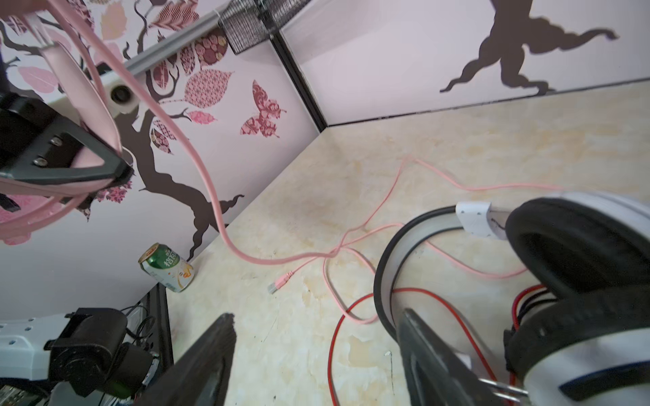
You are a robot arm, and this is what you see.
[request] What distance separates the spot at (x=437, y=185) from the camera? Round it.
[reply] 37cm
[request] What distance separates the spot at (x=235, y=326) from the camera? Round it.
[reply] 38cm
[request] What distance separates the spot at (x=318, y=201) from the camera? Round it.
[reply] 53cm
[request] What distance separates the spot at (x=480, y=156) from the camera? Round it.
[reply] 37cm
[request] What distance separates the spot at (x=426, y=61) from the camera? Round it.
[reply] 53cm
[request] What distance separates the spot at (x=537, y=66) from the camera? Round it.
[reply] 41cm
